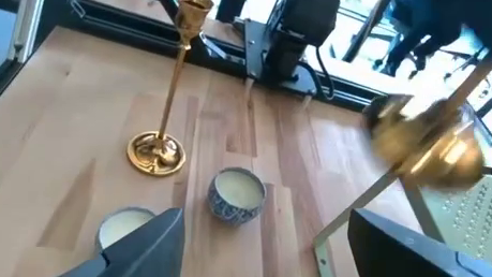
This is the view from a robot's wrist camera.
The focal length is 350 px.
Prompt: How deep is the low round cup @ (237,192) relative to the fingertips, in the gripper's pointing direction? Roughly is fine.
Response: 24 centimeters

Prompt: How far laterally do the gripper fingers have to travel to be aligned with the tall shiny gold candlestick holder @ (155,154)? Roughly is fine.
Response: Left: 11 centimeters

Prompt: What is the projected distance from the fingertips to the tall shiny gold candlestick holder along the approach direction? Roughly is fine.
Response: 28 centimeters

